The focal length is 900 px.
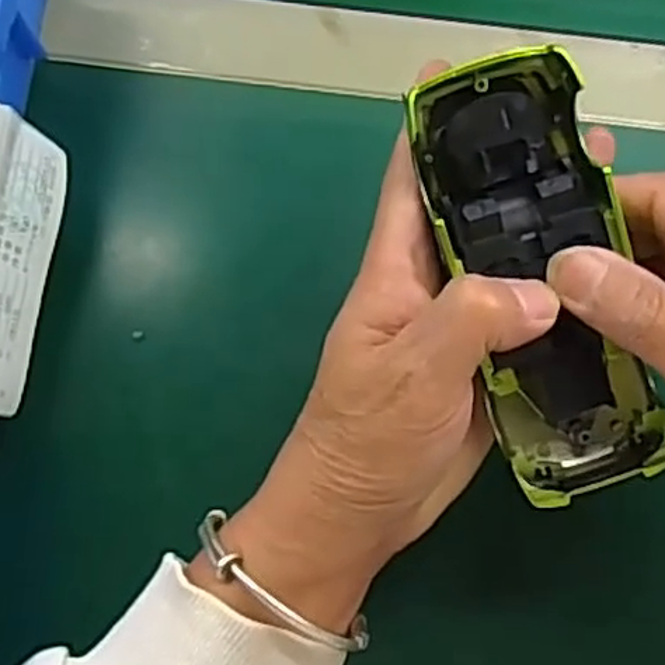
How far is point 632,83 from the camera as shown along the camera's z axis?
14.50 inches

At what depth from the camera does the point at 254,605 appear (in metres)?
0.270

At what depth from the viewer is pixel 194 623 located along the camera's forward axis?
0.884 feet

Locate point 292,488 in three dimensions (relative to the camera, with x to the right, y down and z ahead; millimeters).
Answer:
(-11, 46, 273)

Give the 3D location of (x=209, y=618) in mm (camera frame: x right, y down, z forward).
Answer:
(-35, 82, 268)

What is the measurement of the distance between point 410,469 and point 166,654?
3.54 inches

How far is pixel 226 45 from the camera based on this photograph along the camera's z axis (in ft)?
1.273

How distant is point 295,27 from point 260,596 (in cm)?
24.2

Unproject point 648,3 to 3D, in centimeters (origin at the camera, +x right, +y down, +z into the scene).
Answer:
(14.7, -15.2, 40.1)

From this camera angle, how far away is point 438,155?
27.1cm

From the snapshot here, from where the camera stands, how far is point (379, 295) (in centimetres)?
26.3

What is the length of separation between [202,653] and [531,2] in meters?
0.308

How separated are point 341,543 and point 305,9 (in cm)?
23.7

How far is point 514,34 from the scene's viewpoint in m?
0.383

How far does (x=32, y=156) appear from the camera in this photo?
0.328m

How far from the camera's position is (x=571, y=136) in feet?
0.883

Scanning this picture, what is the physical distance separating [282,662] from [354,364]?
3.65 inches
